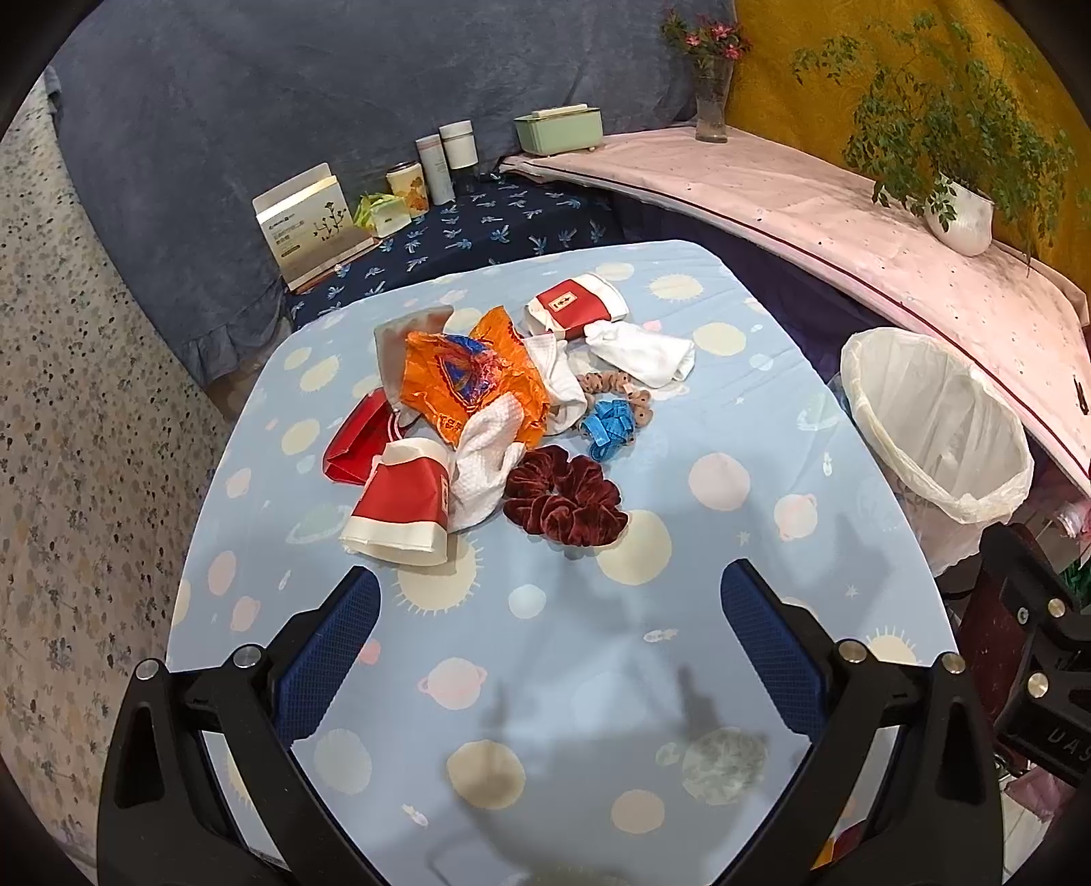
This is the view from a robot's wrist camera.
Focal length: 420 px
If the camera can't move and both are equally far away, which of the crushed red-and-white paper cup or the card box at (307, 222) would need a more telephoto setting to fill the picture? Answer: the crushed red-and-white paper cup
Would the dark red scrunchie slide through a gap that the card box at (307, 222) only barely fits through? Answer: yes
